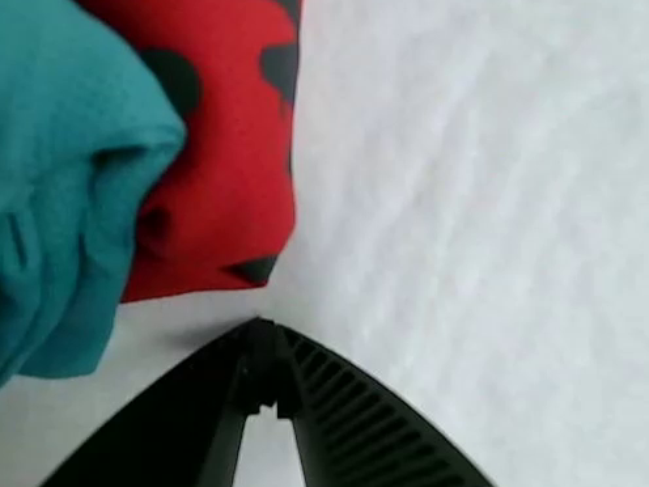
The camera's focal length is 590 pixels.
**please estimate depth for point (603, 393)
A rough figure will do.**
12 cm.

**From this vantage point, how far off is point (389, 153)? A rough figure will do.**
11 cm.

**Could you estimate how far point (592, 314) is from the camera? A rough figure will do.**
12 cm.

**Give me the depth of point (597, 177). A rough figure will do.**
11 cm.

